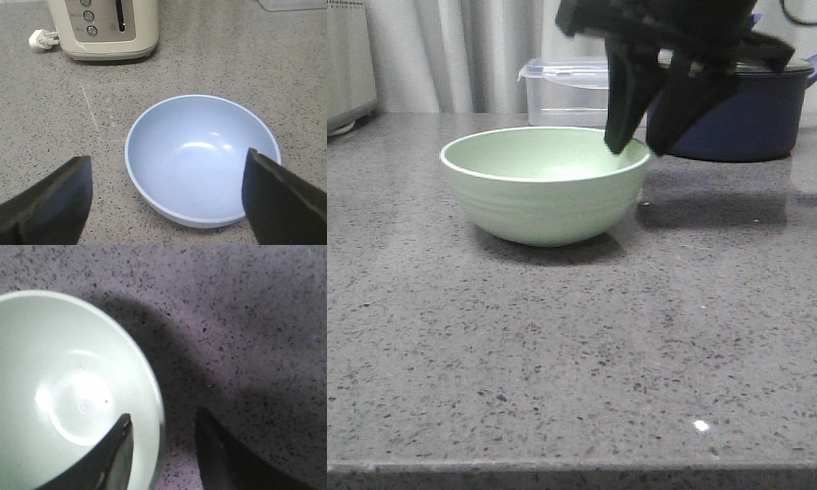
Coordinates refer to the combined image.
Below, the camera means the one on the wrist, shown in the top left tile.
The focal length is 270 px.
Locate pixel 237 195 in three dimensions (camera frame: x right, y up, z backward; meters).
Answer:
(0.070, -0.069, -0.264)

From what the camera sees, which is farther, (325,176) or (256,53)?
(256,53)

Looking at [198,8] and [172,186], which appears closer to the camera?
[172,186]

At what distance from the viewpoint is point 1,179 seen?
0.288 meters

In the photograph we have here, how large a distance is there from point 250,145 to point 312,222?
0.207 metres

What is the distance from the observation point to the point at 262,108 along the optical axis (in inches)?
13.78

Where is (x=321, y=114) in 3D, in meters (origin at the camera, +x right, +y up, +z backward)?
(0.198, 0.010, -0.340)

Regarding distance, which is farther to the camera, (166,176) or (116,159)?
(116,159)

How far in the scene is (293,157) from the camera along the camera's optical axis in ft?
0.982

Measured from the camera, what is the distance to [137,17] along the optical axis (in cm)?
36.1

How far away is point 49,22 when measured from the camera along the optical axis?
20.10 inches

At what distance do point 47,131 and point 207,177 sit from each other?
0.196 meters

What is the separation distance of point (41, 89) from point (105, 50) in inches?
4.08

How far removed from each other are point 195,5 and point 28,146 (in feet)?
1.382

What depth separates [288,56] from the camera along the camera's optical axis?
1.397 feet

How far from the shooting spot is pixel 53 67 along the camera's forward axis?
416 millimetres

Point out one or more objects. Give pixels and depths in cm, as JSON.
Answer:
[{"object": "blue bowl", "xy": [201, 157], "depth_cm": 29.3}, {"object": "toaster", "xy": [107, 21], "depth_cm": 35.7}]

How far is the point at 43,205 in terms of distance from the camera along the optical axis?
0.245ft
